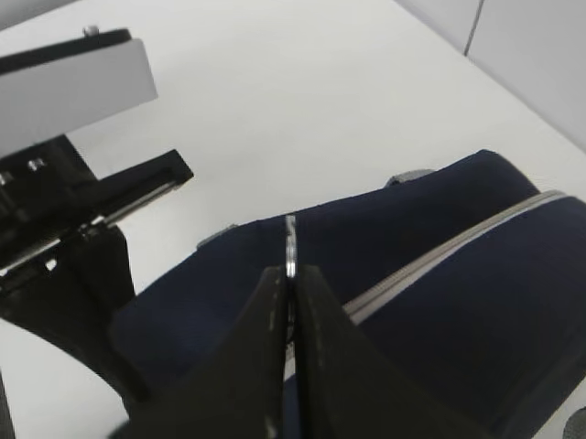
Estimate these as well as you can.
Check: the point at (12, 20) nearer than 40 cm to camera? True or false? false
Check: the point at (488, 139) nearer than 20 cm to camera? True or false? false
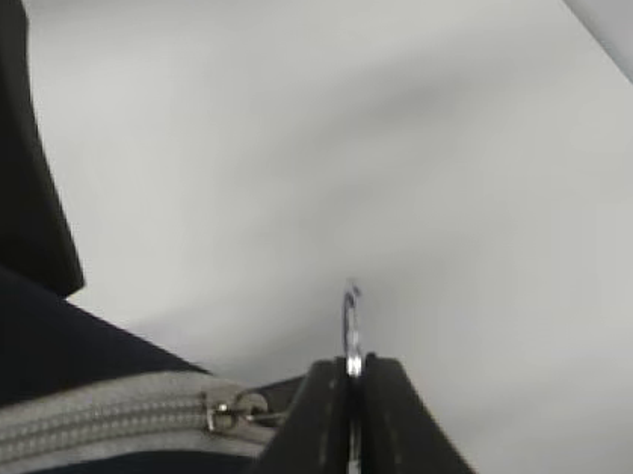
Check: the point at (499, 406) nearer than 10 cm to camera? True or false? false
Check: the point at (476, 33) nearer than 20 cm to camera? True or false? false
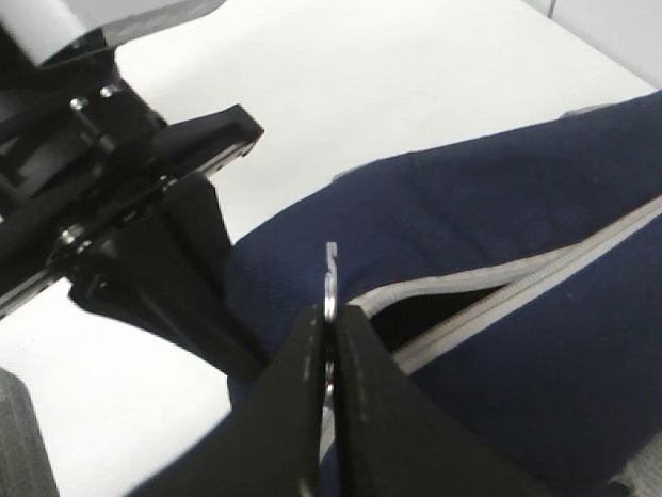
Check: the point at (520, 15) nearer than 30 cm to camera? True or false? false
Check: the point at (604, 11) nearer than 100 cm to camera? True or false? true
